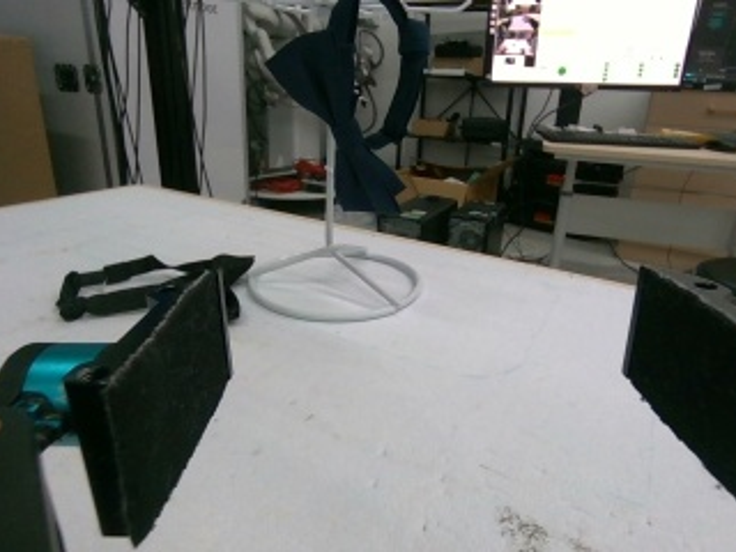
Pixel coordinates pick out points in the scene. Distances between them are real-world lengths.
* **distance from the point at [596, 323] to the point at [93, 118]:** 2.3 m.
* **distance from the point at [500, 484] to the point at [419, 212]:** 1.6 m.
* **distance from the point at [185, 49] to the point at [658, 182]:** 2.0 m.
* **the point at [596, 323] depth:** 0.4 m.
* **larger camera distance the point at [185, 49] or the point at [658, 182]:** The point at [658, 182].
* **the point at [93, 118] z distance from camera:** 2.1 m.
